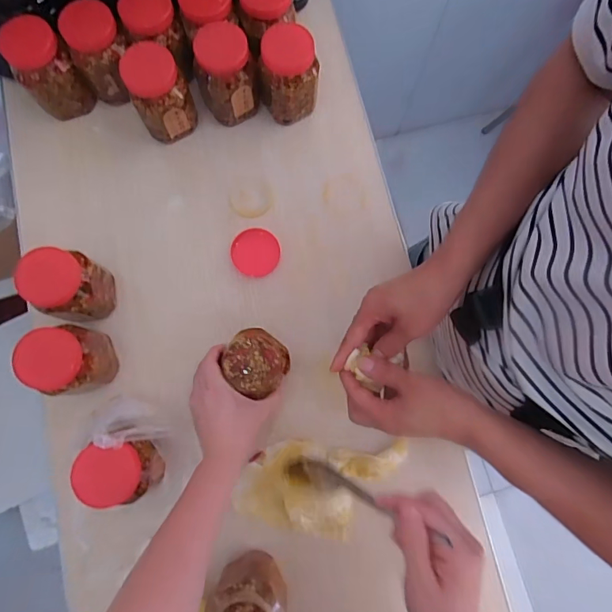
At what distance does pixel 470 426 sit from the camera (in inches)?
15.26

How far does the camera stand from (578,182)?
0.313m

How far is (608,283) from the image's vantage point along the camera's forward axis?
28.4 cm

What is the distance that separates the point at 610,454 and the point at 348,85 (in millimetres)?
719

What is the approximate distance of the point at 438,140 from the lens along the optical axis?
58.93 inches

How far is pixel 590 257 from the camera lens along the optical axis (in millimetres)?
296

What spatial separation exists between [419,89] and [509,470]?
1.401 meters

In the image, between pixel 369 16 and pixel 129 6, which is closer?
pixel 129 6

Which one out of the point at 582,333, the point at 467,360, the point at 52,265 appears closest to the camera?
the point at 582,333

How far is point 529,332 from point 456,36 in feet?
4.244

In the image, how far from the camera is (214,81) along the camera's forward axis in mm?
590

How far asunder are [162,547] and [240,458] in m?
0.113

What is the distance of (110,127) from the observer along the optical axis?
690 mm

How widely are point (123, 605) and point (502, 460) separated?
0.332 metres

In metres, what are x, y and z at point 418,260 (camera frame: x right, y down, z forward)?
(0.172, -0.069, 0.666)

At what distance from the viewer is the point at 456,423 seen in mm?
391

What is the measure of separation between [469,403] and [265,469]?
30.2 cm

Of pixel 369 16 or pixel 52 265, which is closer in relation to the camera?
pixel 52 265

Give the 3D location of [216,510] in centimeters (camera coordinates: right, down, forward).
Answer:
(-8.9, 20.4, 43.4)

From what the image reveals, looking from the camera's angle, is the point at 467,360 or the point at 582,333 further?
the point at 467,360

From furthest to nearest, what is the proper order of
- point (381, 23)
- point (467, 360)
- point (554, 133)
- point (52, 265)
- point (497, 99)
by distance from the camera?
point (497, 99), point (381, 23), point (52, 265), point (467, 360), point (554, 133)

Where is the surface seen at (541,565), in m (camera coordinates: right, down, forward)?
(0.744, 0.819, 1.375)

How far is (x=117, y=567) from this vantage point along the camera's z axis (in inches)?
21.18
